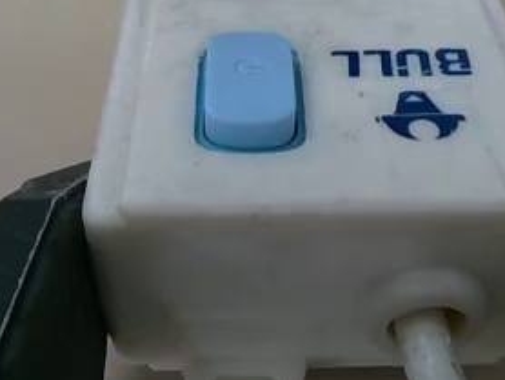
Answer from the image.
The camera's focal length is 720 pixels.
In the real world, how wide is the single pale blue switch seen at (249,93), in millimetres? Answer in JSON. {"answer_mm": 12}
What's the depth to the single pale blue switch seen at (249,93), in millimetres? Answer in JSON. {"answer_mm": 82}
